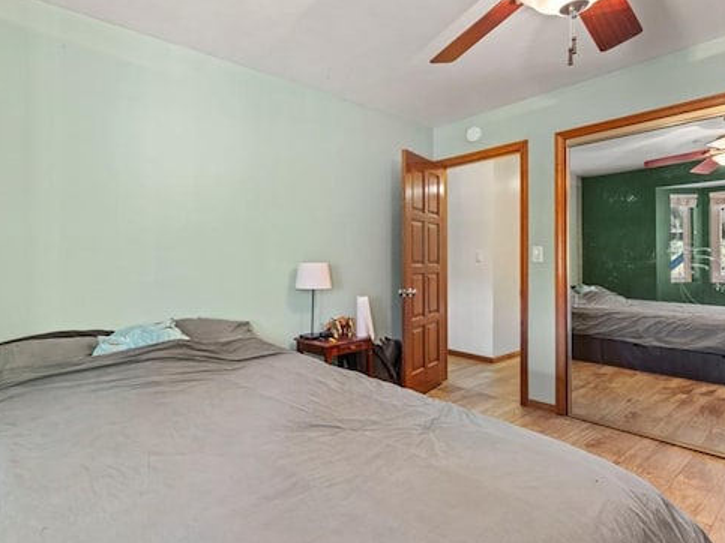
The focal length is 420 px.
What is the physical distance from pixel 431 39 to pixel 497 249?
2.84 m

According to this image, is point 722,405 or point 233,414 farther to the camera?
point 722,405

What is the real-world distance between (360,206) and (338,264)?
0.55 m

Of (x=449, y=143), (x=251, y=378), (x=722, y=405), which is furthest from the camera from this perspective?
(x=449, y=143)

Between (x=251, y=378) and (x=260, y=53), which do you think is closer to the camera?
(x=251, y=378)

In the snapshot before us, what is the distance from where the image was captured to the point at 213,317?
8.43 ft

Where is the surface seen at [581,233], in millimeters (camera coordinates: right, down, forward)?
(1638, -292, 3276)

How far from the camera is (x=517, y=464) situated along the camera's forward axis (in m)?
1.10

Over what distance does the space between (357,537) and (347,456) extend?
13.2 inches

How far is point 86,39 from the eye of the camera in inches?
82.7

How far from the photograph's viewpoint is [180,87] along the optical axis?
243 cm

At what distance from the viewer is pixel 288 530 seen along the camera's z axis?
797mm

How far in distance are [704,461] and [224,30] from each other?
365 cm

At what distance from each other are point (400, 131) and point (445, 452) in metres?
3.15

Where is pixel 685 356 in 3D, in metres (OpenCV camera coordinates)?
(2.30, 0.61, 3.19)

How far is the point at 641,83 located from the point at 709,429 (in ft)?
7.40

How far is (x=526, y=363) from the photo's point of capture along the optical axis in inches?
134

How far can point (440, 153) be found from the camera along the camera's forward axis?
4.04m

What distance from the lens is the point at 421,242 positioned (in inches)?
139

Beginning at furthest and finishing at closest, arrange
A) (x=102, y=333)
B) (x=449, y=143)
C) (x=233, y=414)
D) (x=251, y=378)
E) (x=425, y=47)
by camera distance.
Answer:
(x=449, y=143)
(x=425, y=47)
(x=102, y=333)
(x=251, y=378)
(x=233, y=414)

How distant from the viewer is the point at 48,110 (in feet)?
6.50

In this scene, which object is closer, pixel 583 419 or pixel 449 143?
pixel 583 419

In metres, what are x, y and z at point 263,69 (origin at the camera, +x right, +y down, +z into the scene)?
(-0.68, -1.37, 2.75)
